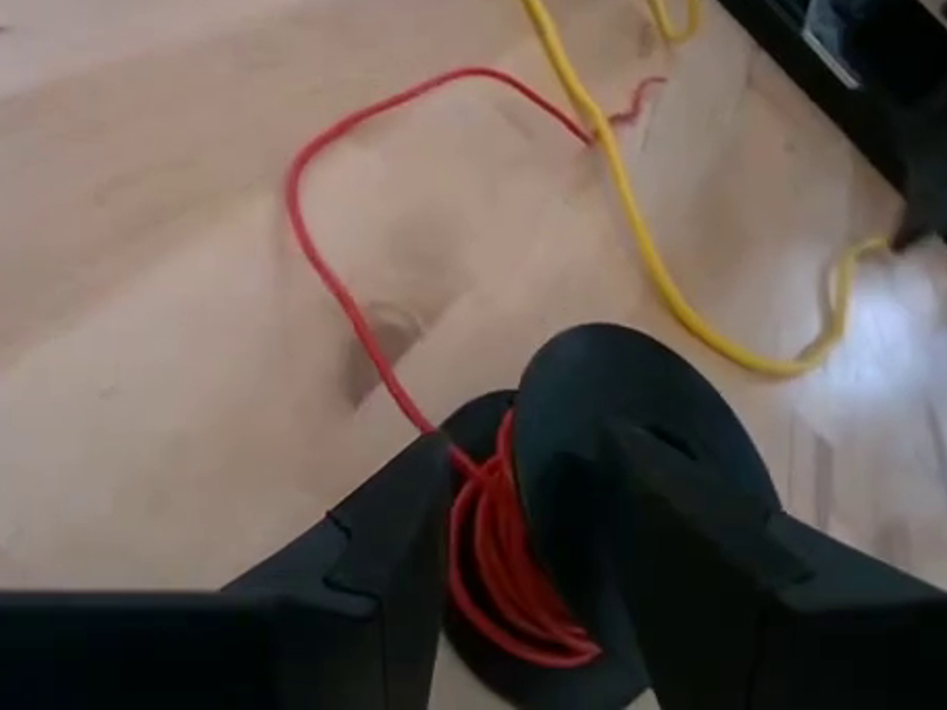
Query: For a person standing where the camera is and facing the same way, which hand, right or left, is nearer to the top flange at (631, 386)?
Result: right
Query: If the robot must leave behind whichever item appears nearer the top of the photo, which of the red-wound core at (485, 523) or the top flange at (631, 386) does it take?
Result: the red-wound core
Query: Trimming the image upward from its lower edge, which of the red-wound core at (485, 523) or the top flange at (631, 386) is the first to be trimmed off?
Result: the red-wound core
Query: If this camera image were flipped horizontally once, which side of the red-wound core at (485, 523) would the top flange at (631, 386) be on: right or left?
Result: left
